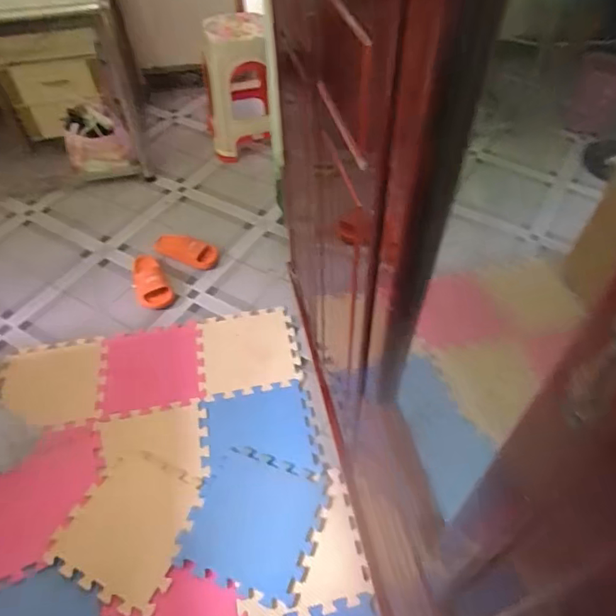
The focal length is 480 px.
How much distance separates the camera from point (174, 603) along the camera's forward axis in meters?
1.080

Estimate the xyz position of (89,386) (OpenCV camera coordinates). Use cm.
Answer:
(-60.5, 21.6, 137.9)

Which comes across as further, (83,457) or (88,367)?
(88,367)

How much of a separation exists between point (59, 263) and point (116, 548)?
958mm

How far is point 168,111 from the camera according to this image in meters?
2.030

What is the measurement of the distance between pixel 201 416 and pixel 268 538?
36.2 centimetres

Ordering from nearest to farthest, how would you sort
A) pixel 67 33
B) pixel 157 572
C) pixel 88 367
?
pixel 157 572, pixel 88 367, pixel 67 33

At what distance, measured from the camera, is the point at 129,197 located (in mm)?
1801

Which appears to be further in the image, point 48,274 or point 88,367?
point 48,274

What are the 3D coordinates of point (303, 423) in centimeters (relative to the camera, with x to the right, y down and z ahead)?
(-1.1, 31.3, 132.8)

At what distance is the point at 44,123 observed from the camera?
71.17 inches

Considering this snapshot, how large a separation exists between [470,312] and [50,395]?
1240 mm

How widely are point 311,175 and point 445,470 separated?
3.993 ft

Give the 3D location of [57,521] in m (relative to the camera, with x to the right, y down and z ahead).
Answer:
(-0.583, 0.499, 1.170)

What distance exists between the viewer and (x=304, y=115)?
1.809 m

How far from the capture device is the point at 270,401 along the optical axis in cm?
136.4

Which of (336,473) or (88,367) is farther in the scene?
(88,367)

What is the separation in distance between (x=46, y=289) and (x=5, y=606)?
2.885 ft

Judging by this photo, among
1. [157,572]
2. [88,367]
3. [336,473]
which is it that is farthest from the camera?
[88,367]

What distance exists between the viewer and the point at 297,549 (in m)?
1.133

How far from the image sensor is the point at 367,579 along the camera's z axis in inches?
42.81

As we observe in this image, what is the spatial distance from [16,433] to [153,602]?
0.748m

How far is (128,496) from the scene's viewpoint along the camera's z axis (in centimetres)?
120.0
